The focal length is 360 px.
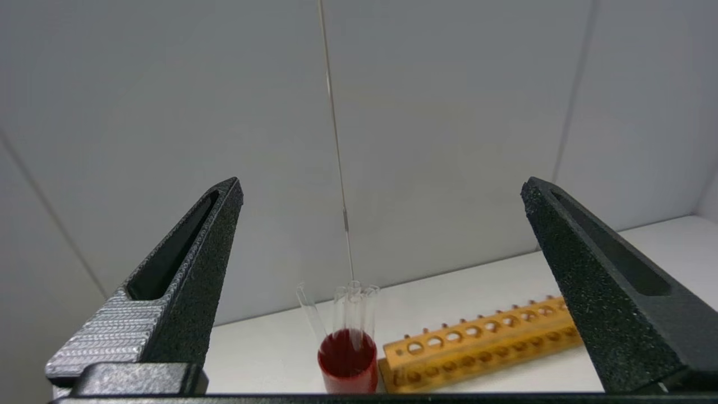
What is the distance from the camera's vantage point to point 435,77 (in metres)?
0.53

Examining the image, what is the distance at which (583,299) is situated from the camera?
9.1cm

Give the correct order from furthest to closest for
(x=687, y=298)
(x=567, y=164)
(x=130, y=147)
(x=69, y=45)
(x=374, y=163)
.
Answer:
(x=567, y=164)
(x=374, y=163)
(x=130, y=147)
(x=69, y=45)
(x=687, y=298)

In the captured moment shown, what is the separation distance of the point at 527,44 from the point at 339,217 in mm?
393

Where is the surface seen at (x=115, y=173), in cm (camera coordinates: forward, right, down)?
(50.0, -33.5, -3.7)

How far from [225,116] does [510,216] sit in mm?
533

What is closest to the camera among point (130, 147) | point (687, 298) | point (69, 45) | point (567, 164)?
point (687, 298)

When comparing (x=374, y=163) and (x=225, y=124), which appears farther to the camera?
(x=374, y=163)

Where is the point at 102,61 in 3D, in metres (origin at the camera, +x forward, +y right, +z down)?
(0.432, -0.305, -0.166)

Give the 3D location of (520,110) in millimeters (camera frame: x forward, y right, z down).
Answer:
(584, 267, -143)

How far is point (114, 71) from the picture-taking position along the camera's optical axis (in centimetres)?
44.0

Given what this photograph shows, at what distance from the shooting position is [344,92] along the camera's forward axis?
511 millimetres

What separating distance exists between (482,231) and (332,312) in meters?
0.32

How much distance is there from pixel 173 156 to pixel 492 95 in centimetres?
48.1

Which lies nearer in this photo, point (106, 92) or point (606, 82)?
point (106, 92)

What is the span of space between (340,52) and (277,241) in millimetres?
317

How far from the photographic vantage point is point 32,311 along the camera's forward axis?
58.4cm

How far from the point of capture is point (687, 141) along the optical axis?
69.0 cm

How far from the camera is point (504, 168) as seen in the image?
63.4 cm

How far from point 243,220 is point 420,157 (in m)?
0.30

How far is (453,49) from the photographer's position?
513mm

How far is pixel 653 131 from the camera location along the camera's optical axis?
0.66 metres

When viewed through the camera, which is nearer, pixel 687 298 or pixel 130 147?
pixel 687 298
